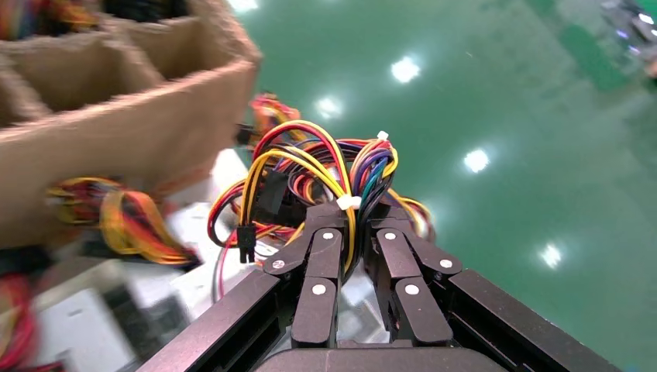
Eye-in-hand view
Prompt: Checking: how far is the spot at (496, 347) from my camera right now (millimetres)?
Response: 83 millimeters

Prompt: Estimate the distance between the camera and the spot at (89, 347). Answer in millimetres.
Response: 235 millimeters

Prompt: Compute the depth of the spot at (464, 313) in camera coordinates. Answer in millimetres.
Response: 93 millimeters

Prompt: At what distance from the camera does the spot at (163, 255) appear (millimetres)?
Response: 261 millimeters

Prompt: What's the depth to the spot at (403, 295) (millimetres)?
Response: 86 millimeters

Prompt: Find the distance between the spot at (444, 336) and the camera. Answer in millimetres.
Response: 74 millimeters

Prompt: Distance from the spot at (163, 255) to the spot at (311, 289) (millimetres)?
Response: 213 millimeters

Prompt: How much is the distance from the spot at (464, 313) to the spot at (444, 336) (millimetres)?
Response: 23 millimeters

